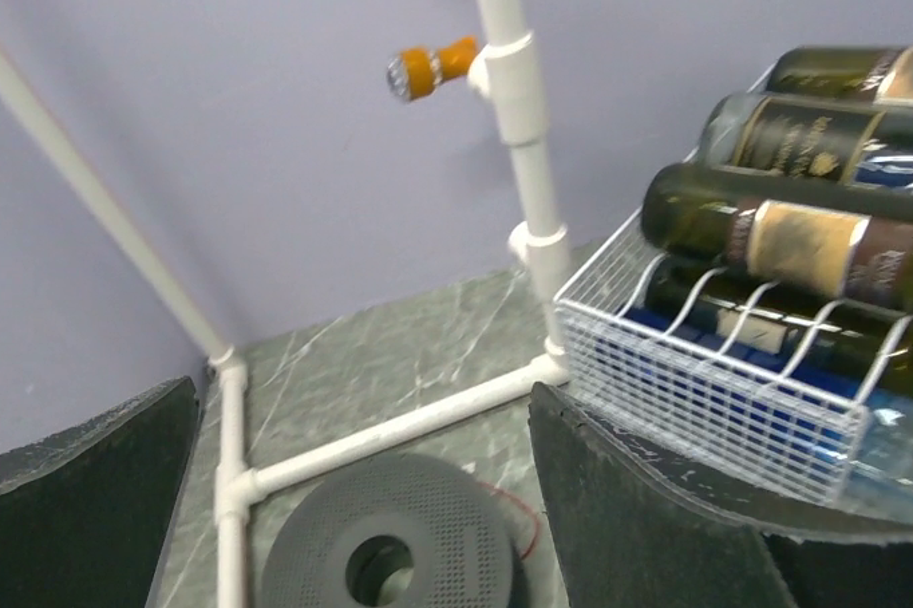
Prompt: How long is the brown label seen at (889, 240), as best you can tell?
Response: Somewhere around 5.1 cm.

Prompt: Which is at less depth: the brown label seen at (889, 240) or the wine bottle seen at (901, 77)?
Response: The brown label is closest.

Prompt: Range to the black label seen at (802, 141)?
Response: It's 43.0 cm away.

